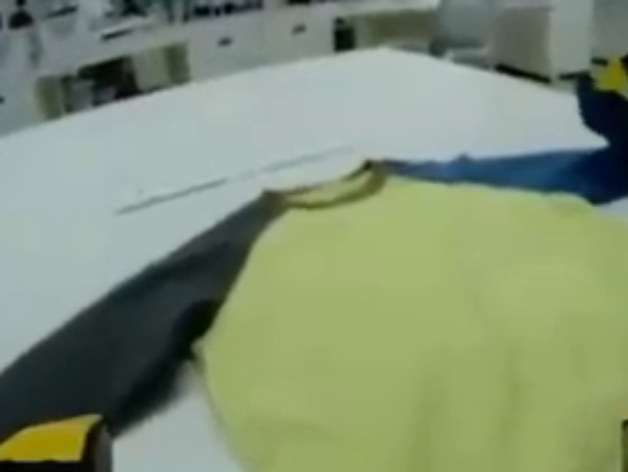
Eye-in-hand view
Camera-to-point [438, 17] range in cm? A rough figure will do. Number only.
243

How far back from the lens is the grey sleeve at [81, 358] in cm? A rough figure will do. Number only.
30

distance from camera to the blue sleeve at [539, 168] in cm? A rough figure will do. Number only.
47

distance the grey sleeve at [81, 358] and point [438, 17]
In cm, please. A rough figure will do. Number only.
262

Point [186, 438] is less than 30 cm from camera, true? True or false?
true

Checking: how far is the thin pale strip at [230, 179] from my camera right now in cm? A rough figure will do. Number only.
53

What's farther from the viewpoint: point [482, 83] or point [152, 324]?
point [482, 83]

